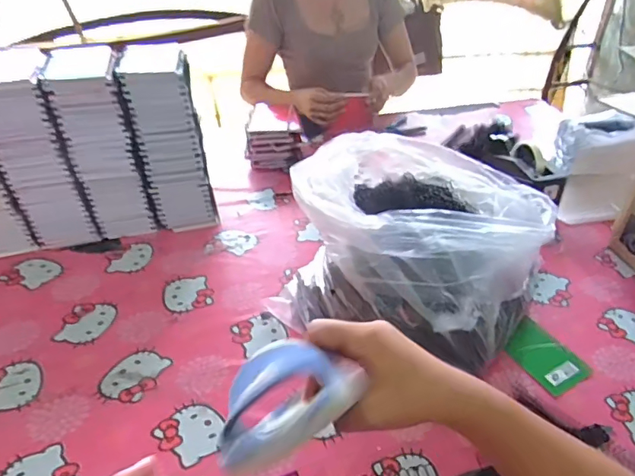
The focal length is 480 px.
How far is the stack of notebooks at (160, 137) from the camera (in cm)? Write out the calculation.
Endpoints: (148, 46), (184, 229)
Actual size ~ 32.8 cm
Size in the image = sqrt((184 - 148)**2 + (229 - 46)**2) = 187 px
Depth = focal length * actual size / size in the image = 480 * 32.8 / 187 = 84.2 cm
